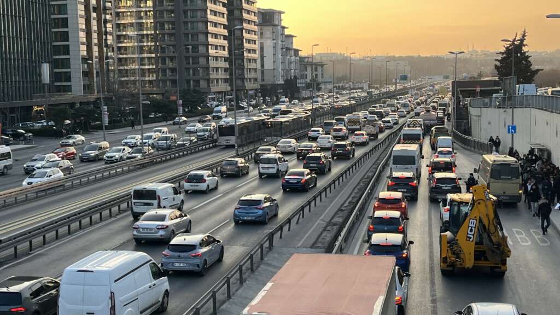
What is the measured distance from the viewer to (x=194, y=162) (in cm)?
5688

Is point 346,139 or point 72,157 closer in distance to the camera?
point 72,157

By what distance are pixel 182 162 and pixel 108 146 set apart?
10103 mm

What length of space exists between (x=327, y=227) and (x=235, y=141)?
110 feet

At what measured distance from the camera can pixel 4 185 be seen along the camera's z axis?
47469 mm

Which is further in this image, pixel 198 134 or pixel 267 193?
pixel 198 134

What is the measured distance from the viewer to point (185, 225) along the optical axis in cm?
2775

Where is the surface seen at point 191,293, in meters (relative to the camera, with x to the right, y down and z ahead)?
(-2.50, 3.86, 19.83)

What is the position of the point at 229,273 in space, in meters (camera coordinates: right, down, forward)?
(-1.38, 3.17, 19.12)

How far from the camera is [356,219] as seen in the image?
91.7 ft

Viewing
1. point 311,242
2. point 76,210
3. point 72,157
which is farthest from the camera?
point 72,157

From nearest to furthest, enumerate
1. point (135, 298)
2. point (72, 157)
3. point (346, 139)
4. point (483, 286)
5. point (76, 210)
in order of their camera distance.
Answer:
point (135, 298) → point (483, 286) → point (76, 210) → point (72, 157) → point (346, 139)

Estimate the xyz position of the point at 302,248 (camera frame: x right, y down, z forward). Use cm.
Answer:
(78, 322, 2473)

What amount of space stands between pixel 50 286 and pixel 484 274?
1249 centimetres

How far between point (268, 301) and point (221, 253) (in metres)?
12.6

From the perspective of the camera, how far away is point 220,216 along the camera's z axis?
107ft

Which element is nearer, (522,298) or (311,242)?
(522,298)

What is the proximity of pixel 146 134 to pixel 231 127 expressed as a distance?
11268mm

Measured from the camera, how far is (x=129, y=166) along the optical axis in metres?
51.9

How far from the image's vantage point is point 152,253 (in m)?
24.9

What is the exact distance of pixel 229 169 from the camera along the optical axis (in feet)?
155

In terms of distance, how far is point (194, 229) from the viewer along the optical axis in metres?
29.6

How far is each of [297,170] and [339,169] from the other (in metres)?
10.9
